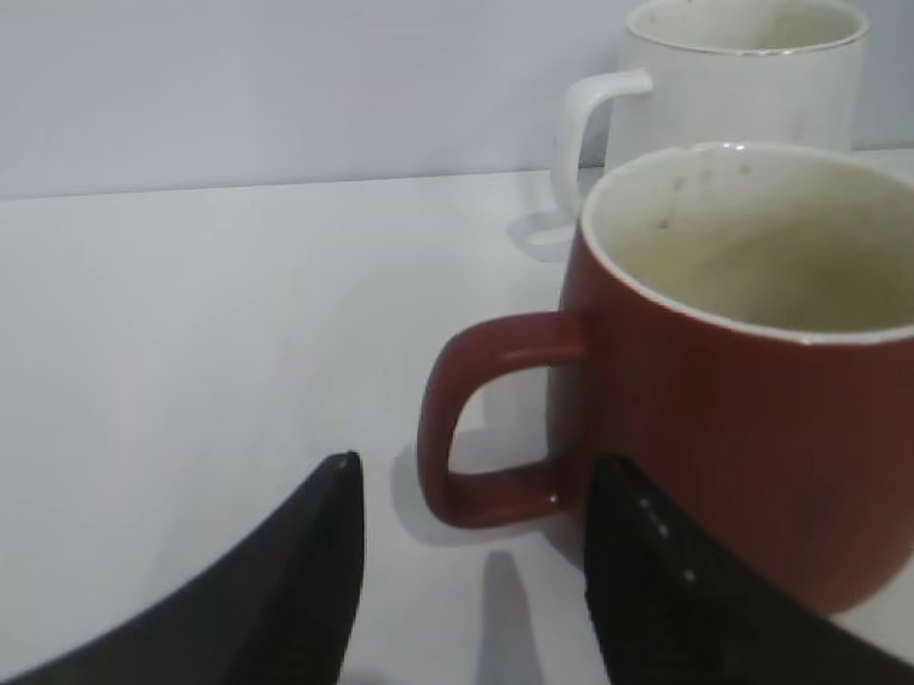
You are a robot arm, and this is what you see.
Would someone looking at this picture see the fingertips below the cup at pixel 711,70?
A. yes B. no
A. yes
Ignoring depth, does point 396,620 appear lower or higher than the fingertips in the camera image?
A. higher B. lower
B. lower
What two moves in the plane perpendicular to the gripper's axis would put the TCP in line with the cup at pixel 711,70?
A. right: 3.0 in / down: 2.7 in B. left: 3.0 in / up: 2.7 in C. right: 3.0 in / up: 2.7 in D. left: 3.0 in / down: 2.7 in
C. right: 3.0 in / up: 2.7 in
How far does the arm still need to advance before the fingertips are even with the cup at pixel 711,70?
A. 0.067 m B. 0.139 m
B. 0.139 m
